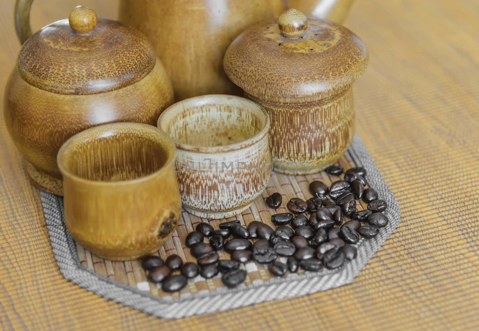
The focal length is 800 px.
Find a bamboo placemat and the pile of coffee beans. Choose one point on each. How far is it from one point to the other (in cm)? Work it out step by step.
Bamboo placemat: at (214, 289), depth ≈ 34.6 cm
Pile of coffee beans: at (284, 242), depth ≈ 36.2 cm
Difference in the image plane ≈ 3.6 cm
Depth difference = 36.2 - 34.6 = 1.6 cm
Total distance = sqrt(difference in the image plane^2 + depth difference^2) = sqrt(3.6^2 + 1.6^2) = 3.9 cm
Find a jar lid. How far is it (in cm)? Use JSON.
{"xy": [295, 59], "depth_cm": 37.9}
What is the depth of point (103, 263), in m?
0.358
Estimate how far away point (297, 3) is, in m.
0.446
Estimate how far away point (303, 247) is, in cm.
35.9
